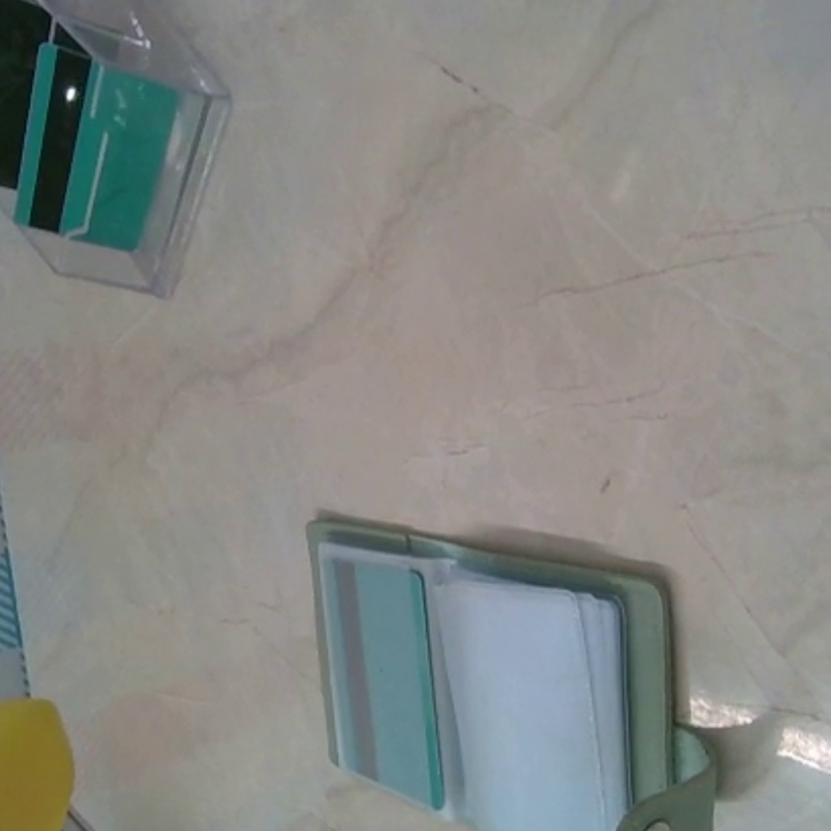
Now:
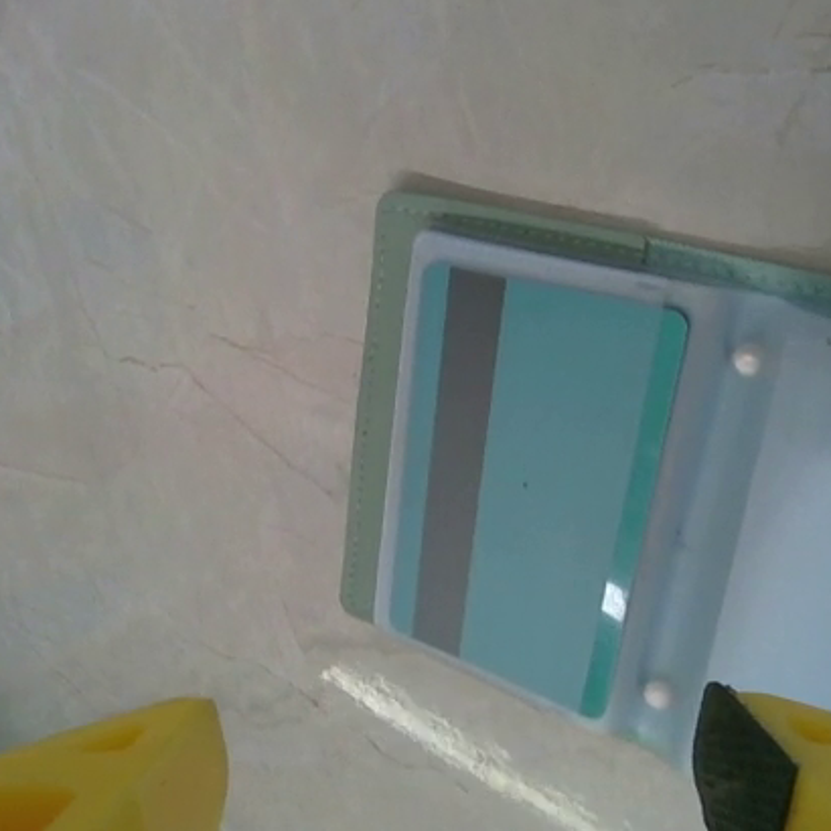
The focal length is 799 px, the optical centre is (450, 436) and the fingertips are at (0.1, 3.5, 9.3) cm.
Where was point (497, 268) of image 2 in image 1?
[350, 558]
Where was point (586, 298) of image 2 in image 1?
[382, 571]
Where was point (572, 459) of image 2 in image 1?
[395, 654]
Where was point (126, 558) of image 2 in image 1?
[236, 749]
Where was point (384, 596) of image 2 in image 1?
[341, 748]
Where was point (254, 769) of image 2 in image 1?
out of view
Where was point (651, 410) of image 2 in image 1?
[415, 625]
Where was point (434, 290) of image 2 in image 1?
[329, 573]
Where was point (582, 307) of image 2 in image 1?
[381, 575]
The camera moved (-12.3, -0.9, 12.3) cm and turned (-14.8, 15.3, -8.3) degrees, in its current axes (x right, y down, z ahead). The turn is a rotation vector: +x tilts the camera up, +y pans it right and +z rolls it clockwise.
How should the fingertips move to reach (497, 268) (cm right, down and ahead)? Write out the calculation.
Same point in image 1: (350, 558)
Lens distortion: small
Without the rotation = (350, 558) rotated by (14.8, -15.3, 8.3) degrees = (118, 318)
Shift in x = 118 - 497 = -379 px
Pixels from centre = 118 - 450 = -332 px
Depth = (focal length * move right - pixels from centre * move ahead) / shift = (799 * (-12.3) - (-332) * 12.3) / (-379) = (-9827.7 - (-4083.6)) / (-379) = -5744.1 / (-379) = 15.2 cm
Right of the camera = (x - centre x) * depth / focal length = (497 - 450) * 15.2 / 799 = 0.9 cm
Down from the camera = (y - centre y) * depth / focal length = (268 - 436) * 15.2 / 799 = -3.2 cm
Offset = (right, down, depth) - fingertips = (0.9, -3.2, 15.2) - (0.1, 3.5, 9.3) = (0.8, -6.7, 5.9) cm
Between the fingers? no
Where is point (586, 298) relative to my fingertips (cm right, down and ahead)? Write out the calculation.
Same point in image 1: (382, 571)
Lens distortion: small
Without the rotation = (382, 571) rotated by (14.8, -15.3, 8.3) degrees = (153, 336)
Shift in x = 153 - 586 = -433 px
Pixels from centre = 153 - 450 = -297 px
Depth = (focal length * move right - pixels from centre * move ahead) / shift = (799 * (-12.3) - (-297) * 12.3) / (-433) = (-9827.7 - (-3653.1)) / (-433) = -6174.6 / (-433) = 14.3 cm
Right of the camera = (x - centre x) * depth / focal length = (586 - 450) * 14.3 / 799 = 2.4 cm
Down from the camera = (y - centre y) * depth / focal length = (298 - 436) * 14.3 / 799 = -2.5 cm
Offset = (right, down, depth) - fingertips = (2.4, -2.5, 14.3) - (0.1, 3.5, 9.3) = (2.3, -6.0, 5.0) cm
Between the fingers? no
